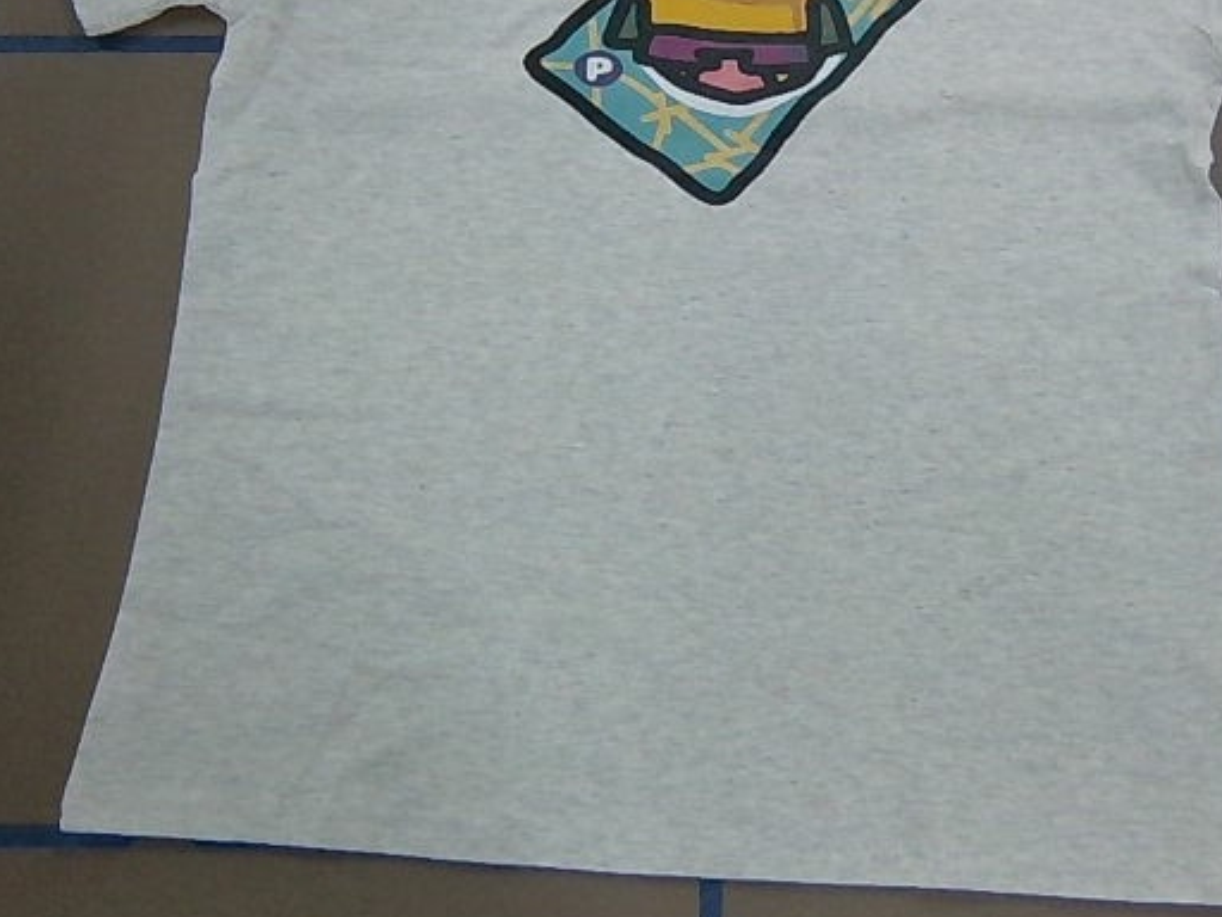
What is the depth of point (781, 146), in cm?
87.1
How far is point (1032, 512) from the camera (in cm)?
81.2
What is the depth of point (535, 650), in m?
0.785
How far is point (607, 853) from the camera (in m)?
0.752
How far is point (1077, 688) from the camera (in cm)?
78.4
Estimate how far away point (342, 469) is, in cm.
81.6
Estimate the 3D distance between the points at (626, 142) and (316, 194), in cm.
16.2
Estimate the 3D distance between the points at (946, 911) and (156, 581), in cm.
39.7
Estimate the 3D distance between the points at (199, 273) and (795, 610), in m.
0.346
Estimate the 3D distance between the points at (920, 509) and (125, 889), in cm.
39.9
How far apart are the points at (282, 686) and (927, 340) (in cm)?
34.9
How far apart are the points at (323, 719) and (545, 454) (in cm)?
15.8
